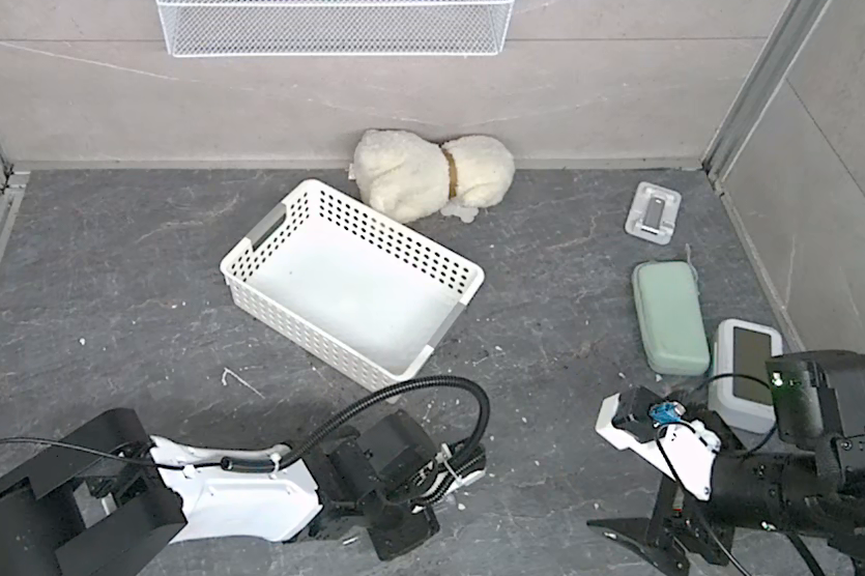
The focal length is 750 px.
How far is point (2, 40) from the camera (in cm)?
108.9
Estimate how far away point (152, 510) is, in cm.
46.3
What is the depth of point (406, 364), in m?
0.912
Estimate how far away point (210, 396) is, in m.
0.977
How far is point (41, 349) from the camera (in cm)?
102.2
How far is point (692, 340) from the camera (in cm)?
98.3
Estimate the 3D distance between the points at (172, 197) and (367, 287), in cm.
35.0
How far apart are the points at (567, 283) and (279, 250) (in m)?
0.419
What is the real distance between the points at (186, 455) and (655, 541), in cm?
35.3
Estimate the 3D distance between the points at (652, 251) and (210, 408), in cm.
68.8
